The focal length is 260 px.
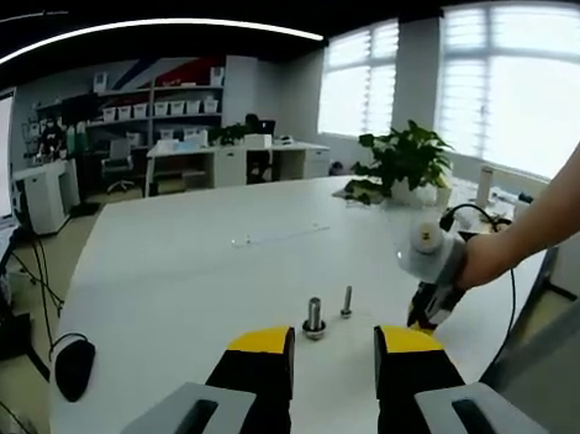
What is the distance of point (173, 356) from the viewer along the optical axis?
1.047ft

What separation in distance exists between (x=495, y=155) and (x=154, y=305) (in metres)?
2.686

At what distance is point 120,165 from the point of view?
4379 millimetres

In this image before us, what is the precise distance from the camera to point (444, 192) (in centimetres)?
102.6

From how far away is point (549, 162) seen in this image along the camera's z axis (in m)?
1.332

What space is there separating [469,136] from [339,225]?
218.5 centimetres

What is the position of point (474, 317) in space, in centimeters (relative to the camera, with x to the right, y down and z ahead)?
(33.7, 19.5, 37.2)

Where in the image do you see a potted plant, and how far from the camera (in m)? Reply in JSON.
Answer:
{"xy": [410, 158], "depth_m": 0.980}

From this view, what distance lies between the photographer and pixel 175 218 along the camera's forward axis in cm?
84.7

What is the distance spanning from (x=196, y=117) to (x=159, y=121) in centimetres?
84.7

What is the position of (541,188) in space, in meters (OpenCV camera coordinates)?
(2.085, -0.241, 1.418)

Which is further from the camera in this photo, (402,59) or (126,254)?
(402,59)

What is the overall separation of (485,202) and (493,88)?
5.469 ft

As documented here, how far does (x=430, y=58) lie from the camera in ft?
7.277

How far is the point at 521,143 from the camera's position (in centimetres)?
156.6

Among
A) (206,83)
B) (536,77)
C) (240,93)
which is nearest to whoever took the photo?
(536,77)

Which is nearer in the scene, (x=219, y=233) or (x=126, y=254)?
(x=126, y=254)

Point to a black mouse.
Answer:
(72, 368)

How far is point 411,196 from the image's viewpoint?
1.065m
